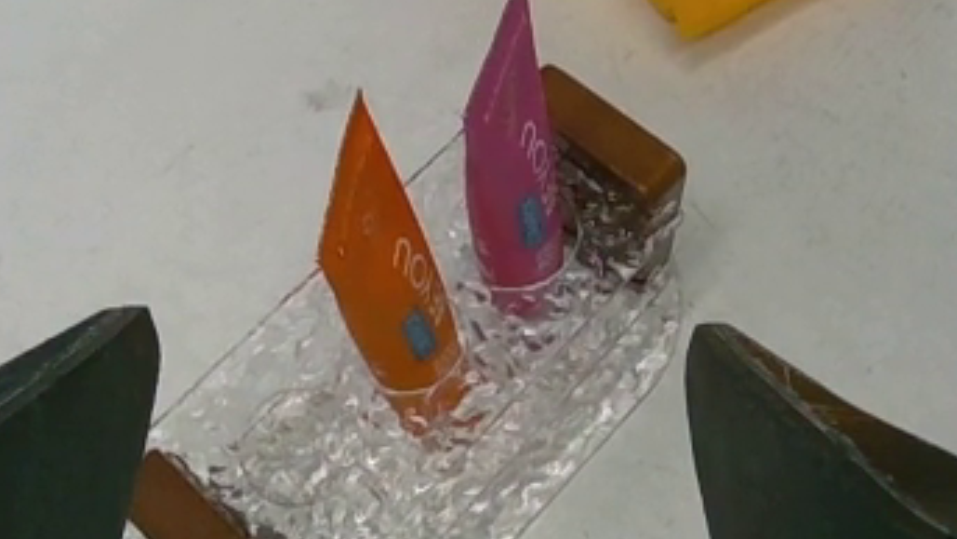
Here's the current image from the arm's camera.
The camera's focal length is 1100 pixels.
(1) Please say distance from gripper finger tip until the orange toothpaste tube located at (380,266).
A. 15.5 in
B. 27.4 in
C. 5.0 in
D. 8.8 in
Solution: C. 5.0 in
